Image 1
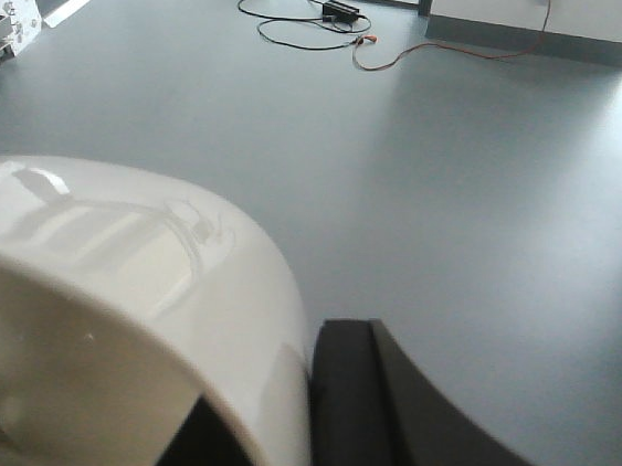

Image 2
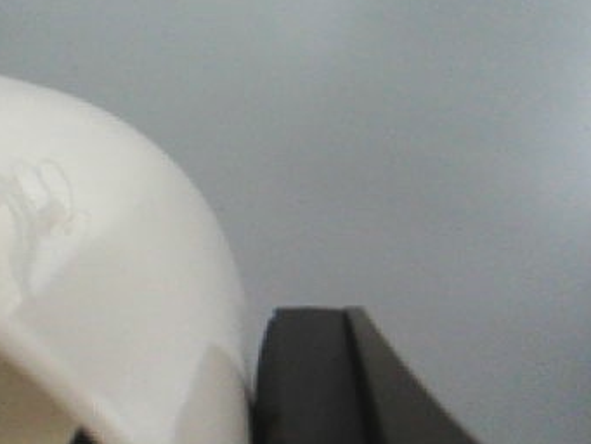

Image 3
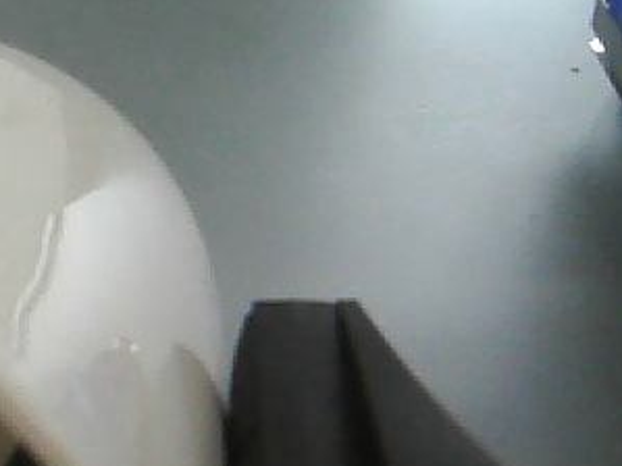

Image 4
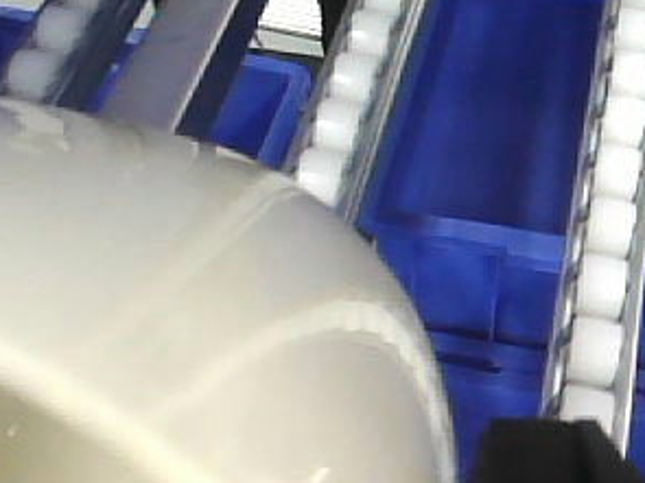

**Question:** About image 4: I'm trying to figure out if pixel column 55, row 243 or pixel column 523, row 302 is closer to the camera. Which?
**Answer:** pixel column 55, row 243

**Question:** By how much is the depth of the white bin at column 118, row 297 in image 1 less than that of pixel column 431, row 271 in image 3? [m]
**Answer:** 1.33 m

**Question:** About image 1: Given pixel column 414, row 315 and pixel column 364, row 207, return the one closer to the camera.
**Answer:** pixel column 414, row 315

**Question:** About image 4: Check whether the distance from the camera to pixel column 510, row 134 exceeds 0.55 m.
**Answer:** yes

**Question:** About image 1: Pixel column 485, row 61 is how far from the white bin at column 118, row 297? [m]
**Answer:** about 2.40 m

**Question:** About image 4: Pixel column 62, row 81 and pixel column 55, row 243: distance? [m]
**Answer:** about 0.54 m

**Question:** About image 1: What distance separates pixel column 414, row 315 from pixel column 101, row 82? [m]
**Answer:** about 1.49 m

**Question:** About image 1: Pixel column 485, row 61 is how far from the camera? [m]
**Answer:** about 2.25 m

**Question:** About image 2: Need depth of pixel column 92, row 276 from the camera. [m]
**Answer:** about 0.11 m

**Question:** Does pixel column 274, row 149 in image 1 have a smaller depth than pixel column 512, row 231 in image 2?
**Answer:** no

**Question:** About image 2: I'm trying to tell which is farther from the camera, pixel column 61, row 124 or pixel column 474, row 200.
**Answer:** pixel column 474, row 200

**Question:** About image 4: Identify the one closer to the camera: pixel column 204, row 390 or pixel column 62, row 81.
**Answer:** pixel column 204, row 390

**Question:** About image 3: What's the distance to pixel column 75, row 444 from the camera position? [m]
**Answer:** about 0.08 m

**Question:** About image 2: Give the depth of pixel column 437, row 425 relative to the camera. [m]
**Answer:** about 0.10 m

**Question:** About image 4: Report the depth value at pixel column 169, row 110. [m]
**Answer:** about 0.55 m

